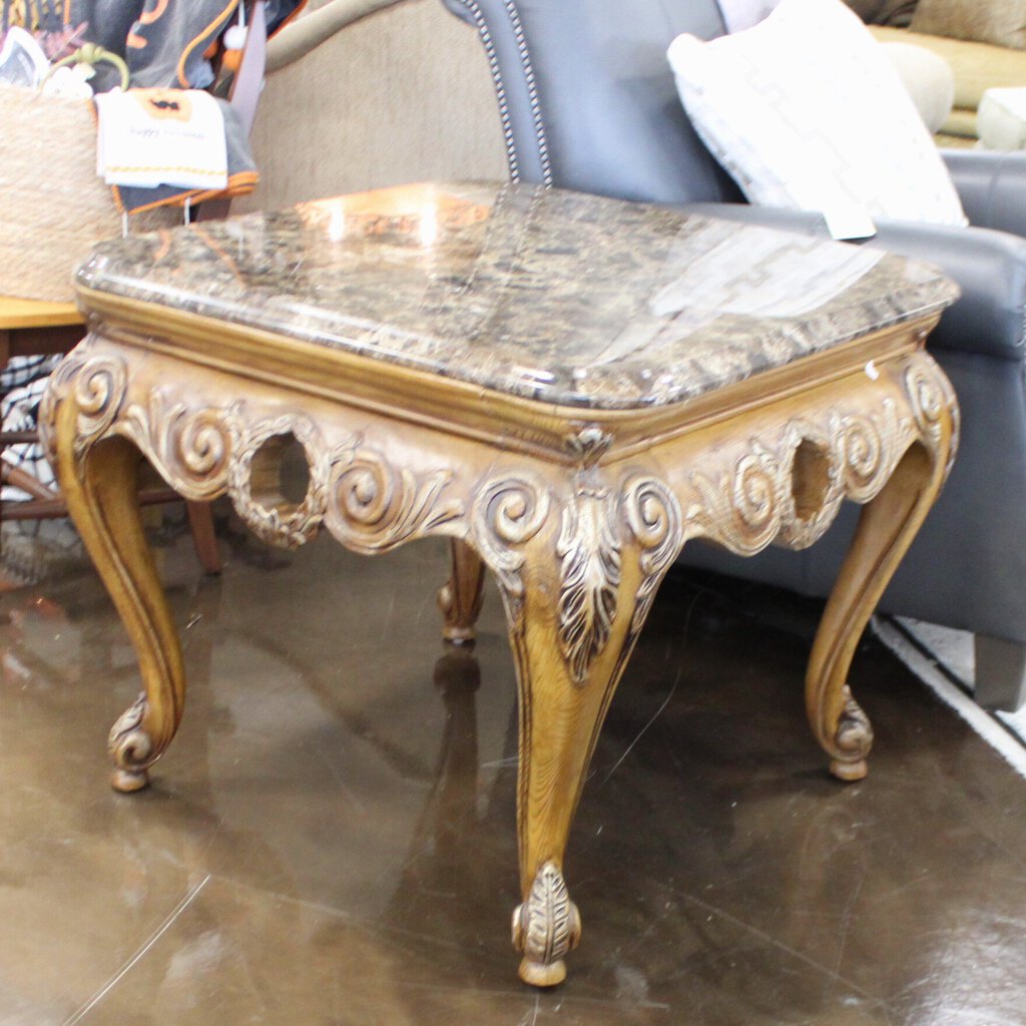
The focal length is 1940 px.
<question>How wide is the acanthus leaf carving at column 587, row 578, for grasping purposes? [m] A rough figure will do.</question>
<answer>roughly 0.05 meters</answer>
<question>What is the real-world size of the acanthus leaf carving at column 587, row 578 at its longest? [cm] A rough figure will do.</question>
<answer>Best guess, 17 centimeters.</answer>
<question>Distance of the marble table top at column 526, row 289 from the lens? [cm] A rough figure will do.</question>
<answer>187 centimeters from the camera.</answer>
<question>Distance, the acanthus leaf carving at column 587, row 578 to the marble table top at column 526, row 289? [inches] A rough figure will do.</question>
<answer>Best guess: 14 inches.</answer>
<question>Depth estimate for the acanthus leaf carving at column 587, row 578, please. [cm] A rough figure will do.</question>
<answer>Maybe 166 centimeters.</answer>
